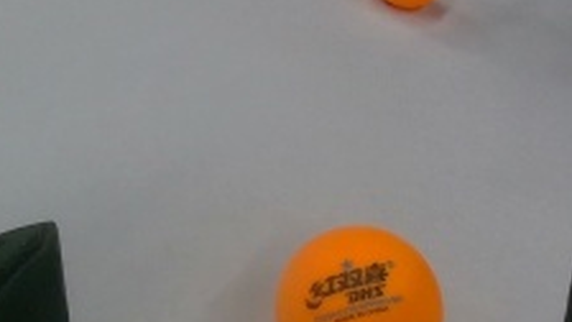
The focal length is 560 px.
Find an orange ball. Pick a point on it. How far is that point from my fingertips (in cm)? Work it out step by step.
Where the fingertips would meet: at (308, 246), depth ≈ 11.4 cm
Orange ball: at (361, 310), depth ≈ 11.7 cm
Forward = object depth - fingertip depth = 11.7 - 11.4 = 0.3 cm
Right of the fingertips ≈ 1.2 cm
Down from the fingertips ≈ 1.4 cm
Straight-line distance = sqrt(forward^2 + right^2 + down^2) = sqrt(0.3^2 + 1.2^2 + 1.4^2) = 1.9 cm
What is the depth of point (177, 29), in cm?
25.5
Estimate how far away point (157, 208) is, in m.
0.18
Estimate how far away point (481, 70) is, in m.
0.26
